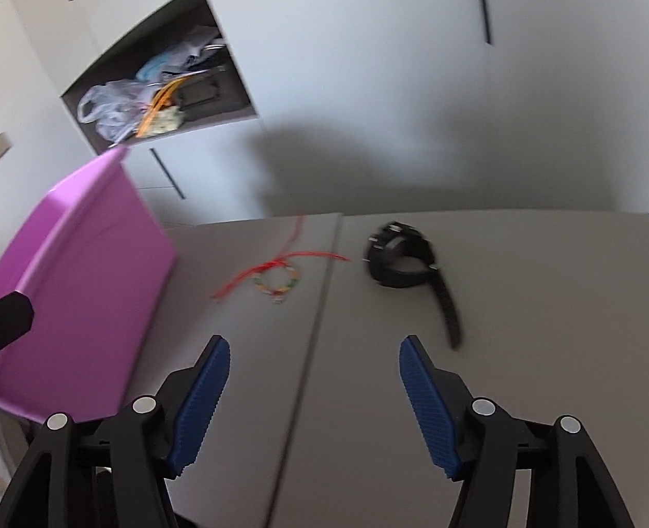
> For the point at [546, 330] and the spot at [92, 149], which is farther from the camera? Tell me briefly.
My answer is the spot at [92, 149].
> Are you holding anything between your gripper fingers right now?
No, they're empty.
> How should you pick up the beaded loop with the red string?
Pinch it gently and lift slowly so the cord doesn't snag or pull the beads loose.
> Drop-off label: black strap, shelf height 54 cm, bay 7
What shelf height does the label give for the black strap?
The label gives a shelf height of 54 cm.
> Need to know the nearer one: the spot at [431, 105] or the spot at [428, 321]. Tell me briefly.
The spot at [428, 321], by the look of it.
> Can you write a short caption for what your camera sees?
A gripper with blue pads faces a light tabletop holding a black strap and a beaded loop with red cord, beside a pink bin.
